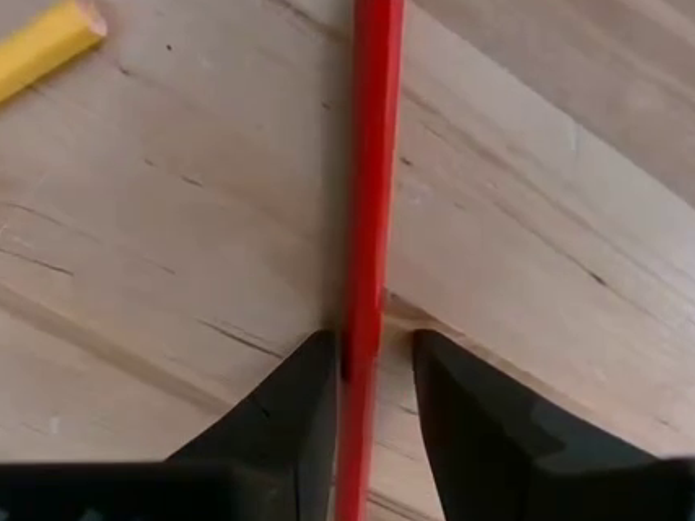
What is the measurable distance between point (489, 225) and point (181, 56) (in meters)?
0.061

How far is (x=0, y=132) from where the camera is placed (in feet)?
0.299

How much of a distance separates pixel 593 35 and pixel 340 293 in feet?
0.202

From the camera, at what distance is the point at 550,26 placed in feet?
0.273

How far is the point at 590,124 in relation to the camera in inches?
3.53

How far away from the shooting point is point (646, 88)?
0.087m

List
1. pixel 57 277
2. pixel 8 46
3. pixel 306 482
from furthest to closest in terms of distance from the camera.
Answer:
pixel 57 277 > pixel 8 46 > pixel 306 482

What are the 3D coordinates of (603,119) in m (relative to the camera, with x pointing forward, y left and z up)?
(0.089, -0.043, 0.024)

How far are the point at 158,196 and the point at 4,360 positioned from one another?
0.056 m

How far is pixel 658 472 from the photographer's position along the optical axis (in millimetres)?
41

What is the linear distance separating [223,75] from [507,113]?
0.156 ft

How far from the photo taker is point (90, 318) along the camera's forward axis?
0.354 ft

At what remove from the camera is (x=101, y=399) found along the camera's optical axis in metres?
0.117

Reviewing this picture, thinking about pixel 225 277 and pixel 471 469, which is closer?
pixel 471 469

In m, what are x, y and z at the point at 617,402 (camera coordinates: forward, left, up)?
(0.115, -0.058, -0.031)

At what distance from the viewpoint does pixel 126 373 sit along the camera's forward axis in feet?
0.374

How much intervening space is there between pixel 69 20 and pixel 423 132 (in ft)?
0.197

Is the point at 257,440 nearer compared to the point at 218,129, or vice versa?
the point at 257,440

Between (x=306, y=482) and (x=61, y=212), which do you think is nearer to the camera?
(x=306, y=482)

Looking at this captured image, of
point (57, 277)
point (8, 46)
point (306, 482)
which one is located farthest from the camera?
point (57, 277)

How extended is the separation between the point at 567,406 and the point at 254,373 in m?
0.068

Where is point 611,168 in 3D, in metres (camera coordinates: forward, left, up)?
(0.093, -0.046, 0.016)

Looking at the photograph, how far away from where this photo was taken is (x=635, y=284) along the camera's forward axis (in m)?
0.103
